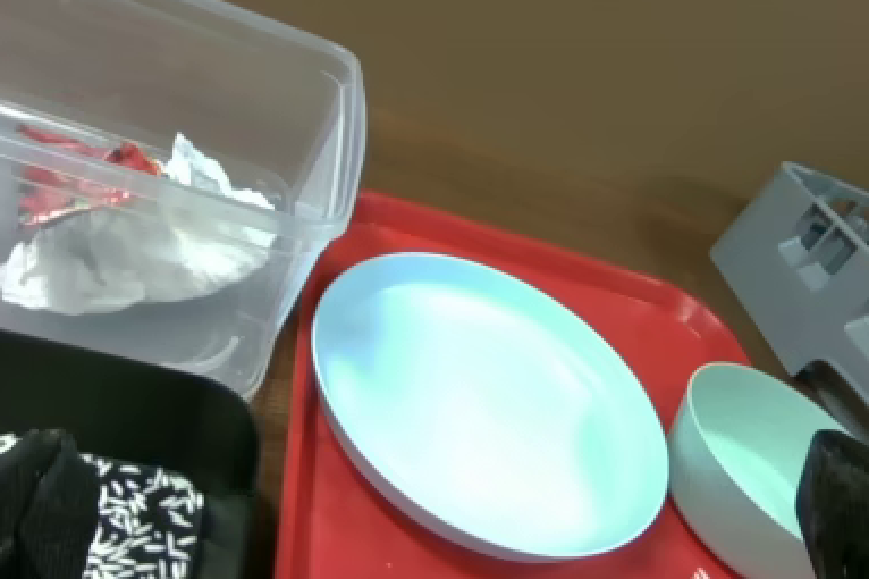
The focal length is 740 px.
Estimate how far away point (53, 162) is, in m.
0.229
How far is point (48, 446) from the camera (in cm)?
8.7
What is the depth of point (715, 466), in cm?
32.7
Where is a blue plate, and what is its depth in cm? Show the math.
Position in the image: (488, 412)
Edges: (319, 306), (654, 516)
Span in the image = √((654 − 319)² + (516 − 306)²) = 395 px
Real span ≈ 17.8 cm
Distance from the camera = focal length × real span / span in the image = 740 × 17.8 / 395 = 33.3 cm
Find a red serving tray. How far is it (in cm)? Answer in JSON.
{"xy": [364, 566], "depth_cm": 26.8}
